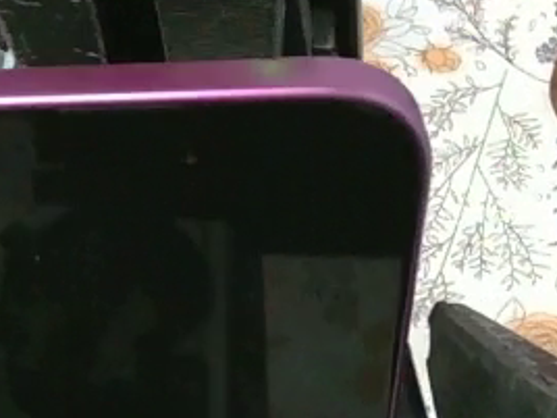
the spot at (x=23, y=292) camera distance (centimetres) ... 10.7
the spot at (x=252, y=244) vs the spot at (x=497, y=196) closest ... spot at (x=252, y=244)
the spot at (x=285, y=36) range from camera (centimetres) ... 15.8
